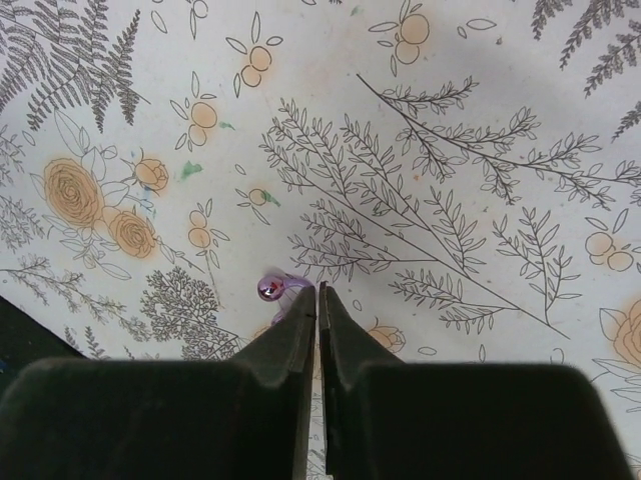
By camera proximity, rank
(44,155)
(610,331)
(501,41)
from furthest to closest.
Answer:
(44,155) > (610,331) > (501,41)

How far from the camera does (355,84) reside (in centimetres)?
15.1

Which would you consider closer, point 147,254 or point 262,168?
point 262,168

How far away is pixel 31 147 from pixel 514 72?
23.6 cm

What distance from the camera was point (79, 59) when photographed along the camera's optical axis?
182mm

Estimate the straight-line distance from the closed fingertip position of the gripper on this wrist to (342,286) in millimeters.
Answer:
40

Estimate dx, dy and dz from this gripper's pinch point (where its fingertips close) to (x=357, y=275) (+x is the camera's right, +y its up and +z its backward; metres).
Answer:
(0.018, 0.005, -0.033)

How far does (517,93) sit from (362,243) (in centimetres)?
8.3

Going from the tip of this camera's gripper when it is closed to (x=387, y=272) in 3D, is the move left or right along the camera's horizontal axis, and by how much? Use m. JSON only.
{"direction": "right", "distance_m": 0.031}

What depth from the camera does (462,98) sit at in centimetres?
14.3

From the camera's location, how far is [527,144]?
0.466 feet

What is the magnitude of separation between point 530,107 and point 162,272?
0.626ft

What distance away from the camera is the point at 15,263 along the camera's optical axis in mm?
252

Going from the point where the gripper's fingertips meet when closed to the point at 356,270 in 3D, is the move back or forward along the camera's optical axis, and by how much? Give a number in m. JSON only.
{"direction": "forward", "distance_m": 0.033}

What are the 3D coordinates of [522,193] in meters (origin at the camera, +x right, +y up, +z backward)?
(0.077, 0.019, -0.149)

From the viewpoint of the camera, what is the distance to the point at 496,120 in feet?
0.466

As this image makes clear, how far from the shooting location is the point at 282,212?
0.181 metres

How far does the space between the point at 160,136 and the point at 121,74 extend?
0.032 metres

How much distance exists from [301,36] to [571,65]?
9.5 cm

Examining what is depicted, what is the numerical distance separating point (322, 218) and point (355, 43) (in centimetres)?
7.2

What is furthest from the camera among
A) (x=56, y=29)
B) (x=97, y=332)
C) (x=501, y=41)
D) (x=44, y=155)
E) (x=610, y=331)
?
(x=97, y=332)

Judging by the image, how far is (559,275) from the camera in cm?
15.6

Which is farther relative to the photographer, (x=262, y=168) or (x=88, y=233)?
(x=88, y=233)

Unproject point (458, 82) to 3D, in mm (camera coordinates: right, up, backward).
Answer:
(50, 58, -141)

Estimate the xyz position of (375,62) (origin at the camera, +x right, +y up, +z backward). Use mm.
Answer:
(20, 68, -146)

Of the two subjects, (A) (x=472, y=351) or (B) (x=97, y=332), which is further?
(B) (x=97, y=332)

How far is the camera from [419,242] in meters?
0.168
